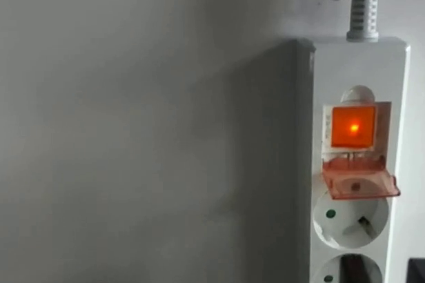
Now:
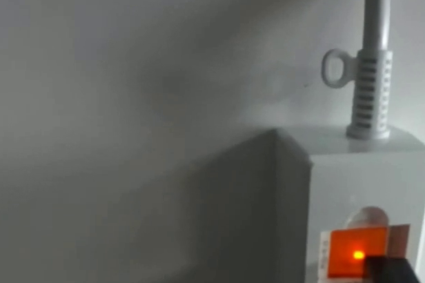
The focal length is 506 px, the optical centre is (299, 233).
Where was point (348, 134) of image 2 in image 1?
[347, 37]
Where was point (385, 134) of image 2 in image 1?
[374, 35]
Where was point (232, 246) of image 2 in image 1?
[263, 135]
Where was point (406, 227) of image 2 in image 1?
[388, 104]
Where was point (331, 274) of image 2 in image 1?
[333, 144]
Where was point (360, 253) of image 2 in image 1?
[355, 127]
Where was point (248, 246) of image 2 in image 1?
[276, 135]
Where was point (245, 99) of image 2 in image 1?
[272, 14]
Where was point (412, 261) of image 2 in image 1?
[397, 135]
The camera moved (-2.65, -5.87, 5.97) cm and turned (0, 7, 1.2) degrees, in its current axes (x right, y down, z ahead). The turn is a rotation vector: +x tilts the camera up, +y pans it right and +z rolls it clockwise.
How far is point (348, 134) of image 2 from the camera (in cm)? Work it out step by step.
In image 1: (347, 37)
Lens distortion: small
Corrected for the turn = (347, 37) rotated by (0, -7, -1.2) degrees = (281, 37)
Shift in y = 37 − 134 = -97 px
Pixels from centre = 37 − 233 = -196 px
Depth = (focal length × move down − pixels from centre × move ahead) ÷ shift = (506 × (-5.87) − (-196) × 5.97) ÷ (-97) = (-2970.22 − (-1170.12)) ÷ (-97) = -1800.1 ÷ (-97) = 18.6 cm
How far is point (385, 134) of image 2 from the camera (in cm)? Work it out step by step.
In image 1: (374, 35)
Lens distortion: small
Corrected for the turn = (374, 35) rotated by (0, -7, -1.2) degrees = (308, 36)
Shift in y = 36 − 134 = -98 px
Pixels from centre = 36 − 233 = -197 px
Depth = (focal length × move down − pixels from centre × move ahead) ÷ shift = (506 × (-5.87) − (-197) × 5.97) ÷ (-98) = (-2970.22 − (-1176.09)) ÷ (-98) = -1794.13 ÷ (-98) = 18.3 cm
